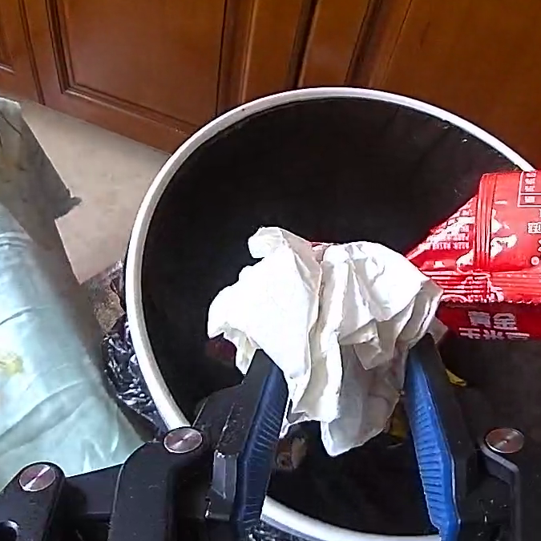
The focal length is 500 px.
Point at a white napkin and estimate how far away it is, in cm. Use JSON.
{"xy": [335, 313], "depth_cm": 9.7}
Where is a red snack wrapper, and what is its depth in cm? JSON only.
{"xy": [491, 252], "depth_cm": 16.0}
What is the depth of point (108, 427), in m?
0.15
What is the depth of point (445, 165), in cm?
25.9
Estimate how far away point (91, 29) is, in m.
0.60
